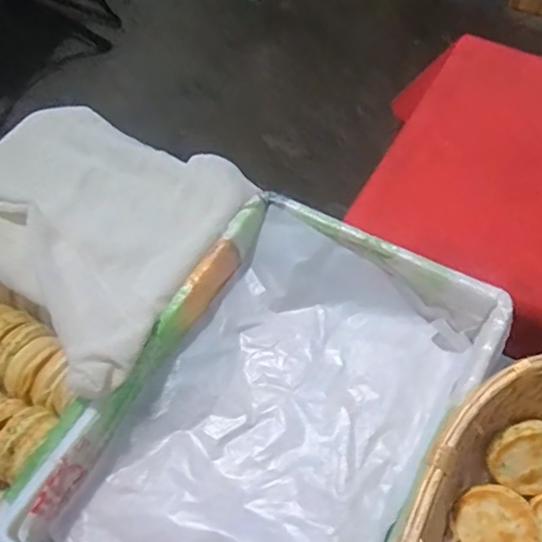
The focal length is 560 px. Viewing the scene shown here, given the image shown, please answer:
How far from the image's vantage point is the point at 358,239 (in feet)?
2.76

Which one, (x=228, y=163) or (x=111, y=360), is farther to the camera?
(x=228, y=163)

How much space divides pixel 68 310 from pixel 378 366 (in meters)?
0.45

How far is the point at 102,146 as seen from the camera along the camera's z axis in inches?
37.92

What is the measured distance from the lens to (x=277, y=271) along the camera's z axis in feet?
2.94

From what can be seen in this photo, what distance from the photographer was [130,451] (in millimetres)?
761

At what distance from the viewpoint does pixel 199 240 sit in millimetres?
856

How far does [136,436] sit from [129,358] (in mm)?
130

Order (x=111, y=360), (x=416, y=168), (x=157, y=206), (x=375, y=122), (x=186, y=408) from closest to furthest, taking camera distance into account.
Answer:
(x=111, y=360) < (x=186, y=408) < (x=157, y=206) < (x=416, y=168) < (x=375, y=122)

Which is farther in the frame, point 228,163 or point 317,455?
point 228,163

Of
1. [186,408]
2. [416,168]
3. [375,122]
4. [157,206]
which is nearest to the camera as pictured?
[186,408]

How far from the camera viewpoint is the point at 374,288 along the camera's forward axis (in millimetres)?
879

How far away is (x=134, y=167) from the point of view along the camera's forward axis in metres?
0.94

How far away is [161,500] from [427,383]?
15.99 inches

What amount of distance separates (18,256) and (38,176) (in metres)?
0.16

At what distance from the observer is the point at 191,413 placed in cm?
78.9

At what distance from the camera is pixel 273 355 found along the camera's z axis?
2.808 ft

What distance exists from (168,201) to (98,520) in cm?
47.1

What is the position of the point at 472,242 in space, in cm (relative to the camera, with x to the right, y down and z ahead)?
(39.6, -5.5, 110.6)

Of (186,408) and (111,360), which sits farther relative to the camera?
(186,408)

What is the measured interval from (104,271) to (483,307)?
549 millimetres

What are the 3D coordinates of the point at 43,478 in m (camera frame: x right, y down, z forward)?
(-0.264, 0.241, 0.645)

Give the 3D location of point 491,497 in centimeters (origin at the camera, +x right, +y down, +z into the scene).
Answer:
(26.2, 27.0, 64.7)
